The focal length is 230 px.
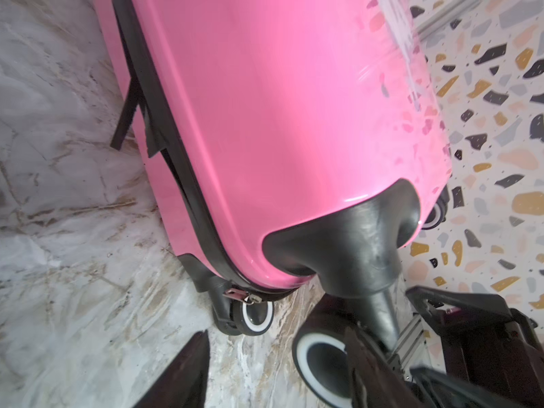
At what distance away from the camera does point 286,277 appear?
13.2 cm

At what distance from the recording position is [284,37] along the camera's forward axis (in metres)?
0.089

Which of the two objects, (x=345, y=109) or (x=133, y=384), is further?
(x=133, y=384)

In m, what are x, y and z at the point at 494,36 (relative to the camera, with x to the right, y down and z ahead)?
(0.546, -0.385, 0.553)

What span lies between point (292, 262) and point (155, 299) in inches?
7.10

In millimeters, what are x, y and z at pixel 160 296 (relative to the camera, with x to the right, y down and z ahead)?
(-113, 89, 234)

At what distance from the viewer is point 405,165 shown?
10.8cm

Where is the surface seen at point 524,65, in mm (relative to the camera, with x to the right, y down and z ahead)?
(584, -300, 516)

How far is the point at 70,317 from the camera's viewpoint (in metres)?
0.188

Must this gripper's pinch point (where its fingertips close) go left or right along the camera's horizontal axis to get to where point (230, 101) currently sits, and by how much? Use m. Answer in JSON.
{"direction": "left", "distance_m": 0.022}

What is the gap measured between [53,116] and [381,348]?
311 mm

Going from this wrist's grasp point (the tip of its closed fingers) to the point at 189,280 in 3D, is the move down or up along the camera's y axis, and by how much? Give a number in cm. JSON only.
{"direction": "down", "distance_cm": 2.7}

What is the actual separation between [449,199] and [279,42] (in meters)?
0.725

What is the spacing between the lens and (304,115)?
91 millimetres

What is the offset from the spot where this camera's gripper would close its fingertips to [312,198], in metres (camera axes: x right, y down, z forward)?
(0.014, -0.055, 0.002)

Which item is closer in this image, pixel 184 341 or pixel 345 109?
pixel 345 109

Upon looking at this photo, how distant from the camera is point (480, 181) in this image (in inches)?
22.51

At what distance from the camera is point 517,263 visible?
52.6 centimetres

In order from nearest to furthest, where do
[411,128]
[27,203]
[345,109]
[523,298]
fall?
[345,109]
[411,128]
[27,203]
[523,298]

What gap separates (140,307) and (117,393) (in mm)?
65

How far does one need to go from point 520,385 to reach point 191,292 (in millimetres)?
289

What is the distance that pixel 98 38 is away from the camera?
257mm

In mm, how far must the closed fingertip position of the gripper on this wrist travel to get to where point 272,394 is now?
265

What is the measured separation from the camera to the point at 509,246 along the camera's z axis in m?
0.534

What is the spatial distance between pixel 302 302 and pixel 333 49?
341 millimetres

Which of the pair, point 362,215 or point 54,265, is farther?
point 54,265

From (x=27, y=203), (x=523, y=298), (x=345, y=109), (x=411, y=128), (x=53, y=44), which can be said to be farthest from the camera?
(x=523, y=298)
